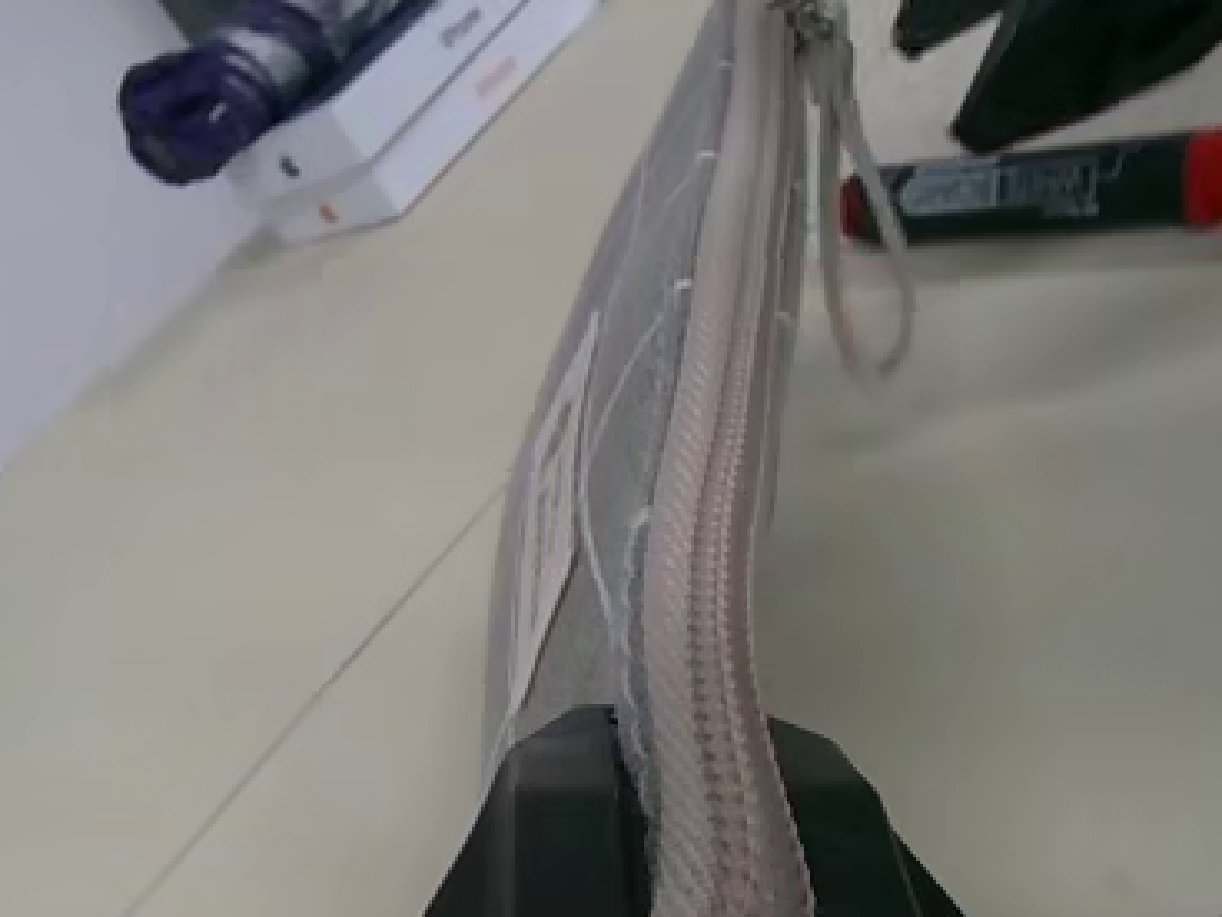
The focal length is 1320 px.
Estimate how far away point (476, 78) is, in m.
0.573
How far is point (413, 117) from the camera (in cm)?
55.4
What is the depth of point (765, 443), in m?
0.089
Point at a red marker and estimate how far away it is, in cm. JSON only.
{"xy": [1114, 181], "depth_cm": 26.4}
